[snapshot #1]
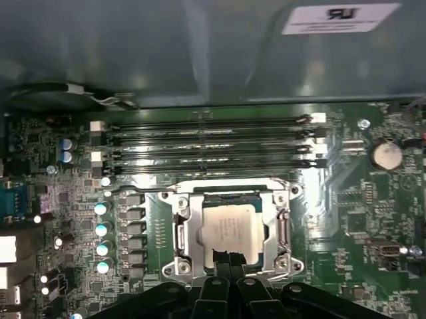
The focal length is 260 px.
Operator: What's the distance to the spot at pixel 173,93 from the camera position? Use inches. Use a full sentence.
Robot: From where the picture was taken, the spot at pixel 173,93 is about 6.9 inches away.
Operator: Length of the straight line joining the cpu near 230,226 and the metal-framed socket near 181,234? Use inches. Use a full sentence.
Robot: Going straight from the cpu near 230,226 to the metal-framed socket near 181,234 covers 1.4 inches.
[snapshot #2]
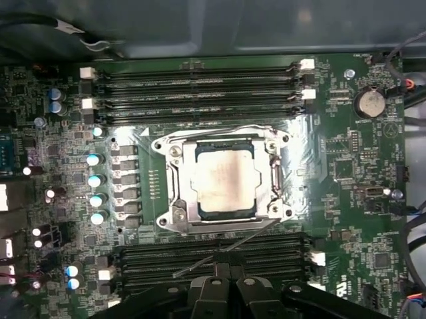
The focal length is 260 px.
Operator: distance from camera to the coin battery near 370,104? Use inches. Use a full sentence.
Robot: The distance between the lens and the coin battery near 370,104 is 7.7 inches.
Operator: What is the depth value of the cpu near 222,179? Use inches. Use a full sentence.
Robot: Seen from the camera, the cpu near 222,179 lies at a depth of 7.5 inches.
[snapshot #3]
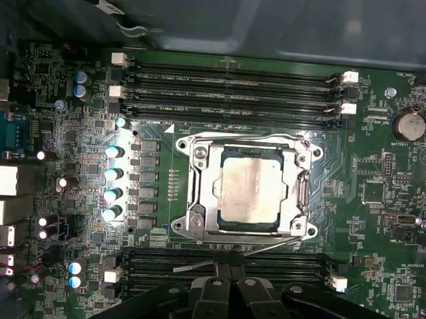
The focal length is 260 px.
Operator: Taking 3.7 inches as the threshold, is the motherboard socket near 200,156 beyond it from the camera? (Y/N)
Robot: Y.
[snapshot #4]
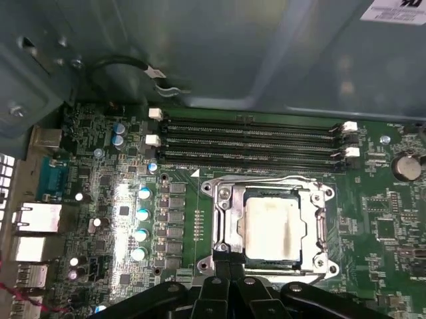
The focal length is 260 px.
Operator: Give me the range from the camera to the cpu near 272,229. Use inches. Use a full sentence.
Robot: The camera is separated from the cpu near 272,229 by 7.4 inches.
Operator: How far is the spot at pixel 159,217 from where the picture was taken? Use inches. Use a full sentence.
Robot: The spot at pixel 159,217 has a depth from the camera of 7.5 inches.
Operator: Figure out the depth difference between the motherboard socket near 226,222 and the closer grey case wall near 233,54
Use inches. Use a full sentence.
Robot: The motherboard socket near 226,222 is more remote from the camera than the grey case wall near 233,54 by 1.5 inches.
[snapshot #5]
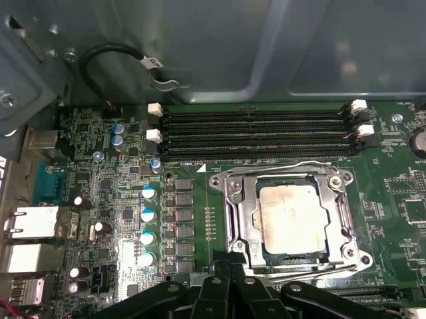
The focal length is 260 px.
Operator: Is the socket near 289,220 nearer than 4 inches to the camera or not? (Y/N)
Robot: N.
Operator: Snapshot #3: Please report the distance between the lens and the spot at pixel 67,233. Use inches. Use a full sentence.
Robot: Measured from the camera, the spot at pixel 67,233 is 6.6 inches away.
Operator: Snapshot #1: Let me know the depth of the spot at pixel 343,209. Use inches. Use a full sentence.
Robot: The depth of the spot at pixel 343,209 is 7.7 inches.
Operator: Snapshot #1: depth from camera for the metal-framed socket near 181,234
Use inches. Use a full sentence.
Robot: The depth of the metal-framed socket near 181,234 is 7.4 inches.
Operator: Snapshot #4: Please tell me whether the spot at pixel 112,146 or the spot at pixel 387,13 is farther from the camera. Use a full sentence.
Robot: Of the spot at pixel 112,146 and the spot at pixel 387,13, the one with the larger depth is the spot at pixel 112,146.
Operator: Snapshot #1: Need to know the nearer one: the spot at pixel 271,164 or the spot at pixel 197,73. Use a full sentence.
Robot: Comparing how far the spot at pixel 271,164 and the spot at pixel 197,73 are from the camera, the nearer is the spot at pixel 197,73.
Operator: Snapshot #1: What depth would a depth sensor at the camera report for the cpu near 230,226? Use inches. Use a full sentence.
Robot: The estimated depth of the cpu near 230,226 from the camera is 7.3 inches.
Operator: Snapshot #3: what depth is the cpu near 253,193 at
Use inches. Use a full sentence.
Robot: In camera coordinates, the cpu near 253,193 has a depth of 7.0 inches.
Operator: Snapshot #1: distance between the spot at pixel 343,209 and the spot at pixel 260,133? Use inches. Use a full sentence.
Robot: In the real scene, the spot at pixel 343,209 and the spot at pixel 260,133 are separated by 3.3 inches, point to point.
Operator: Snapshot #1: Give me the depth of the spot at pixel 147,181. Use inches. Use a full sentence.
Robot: The distance from the camera to the spot at pixel 147,181 is 7.6 inches.
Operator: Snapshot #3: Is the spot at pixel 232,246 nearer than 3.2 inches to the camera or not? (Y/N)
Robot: N.
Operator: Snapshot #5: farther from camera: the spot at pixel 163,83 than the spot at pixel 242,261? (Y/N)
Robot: Y.
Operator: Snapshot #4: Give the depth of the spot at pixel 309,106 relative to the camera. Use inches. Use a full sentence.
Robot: The spot at pixel 309,106 is at a depth of 8.2 inches.
